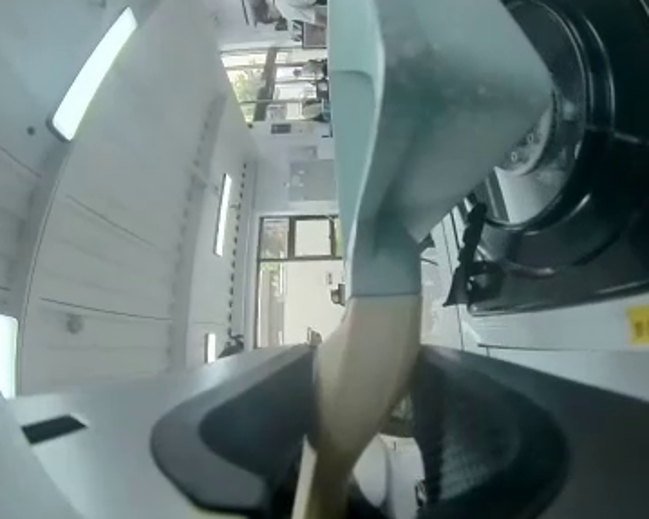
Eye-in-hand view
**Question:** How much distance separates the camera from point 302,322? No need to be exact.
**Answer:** About 5.25 metres

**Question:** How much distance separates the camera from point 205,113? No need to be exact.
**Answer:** About 3.53 metres

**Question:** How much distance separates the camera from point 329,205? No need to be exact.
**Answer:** About 5.11 metres

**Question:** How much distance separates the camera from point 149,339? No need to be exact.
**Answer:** About 2.63 metres

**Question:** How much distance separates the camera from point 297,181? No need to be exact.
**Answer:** About 5.10 metres

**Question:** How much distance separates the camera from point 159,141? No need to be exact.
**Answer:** About 2.63 metres

